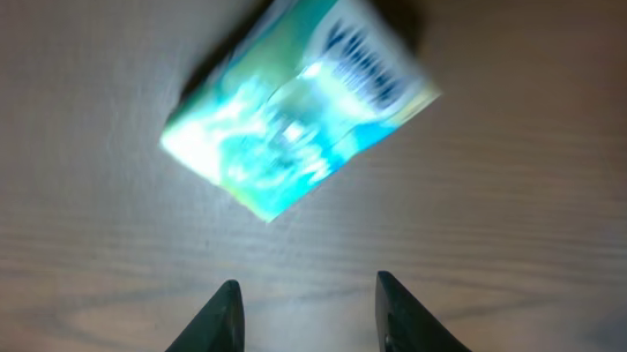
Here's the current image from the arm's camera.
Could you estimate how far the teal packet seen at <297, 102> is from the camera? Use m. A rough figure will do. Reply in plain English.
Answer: The distance from the camera to the teal packet seen at <297, 102> comes out to 0.11 m.
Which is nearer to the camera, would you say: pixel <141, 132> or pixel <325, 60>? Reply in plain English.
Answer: Weighing pixel <141, 132> against pixel <325, 60> for camera distance, the nearer is pixel <325, 60>.
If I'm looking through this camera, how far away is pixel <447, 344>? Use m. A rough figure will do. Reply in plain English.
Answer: In this image, the depth of pixel <447, 344> is roughly 0.06 m.
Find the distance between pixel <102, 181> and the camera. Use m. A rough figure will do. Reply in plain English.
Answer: From the lens, pixel <102, 181> is about 0.16 m away.
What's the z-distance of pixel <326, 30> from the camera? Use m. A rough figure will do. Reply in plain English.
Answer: From the lens, pixel <326, 30> is about 0.10 m away.
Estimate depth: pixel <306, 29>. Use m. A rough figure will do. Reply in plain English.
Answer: Pixel <306, 29> appears at a camera distance of 0.10 m.
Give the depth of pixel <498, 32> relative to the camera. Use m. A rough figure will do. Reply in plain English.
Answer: Pixel <498, 32> lies at roughly 0.13 m from the camera.
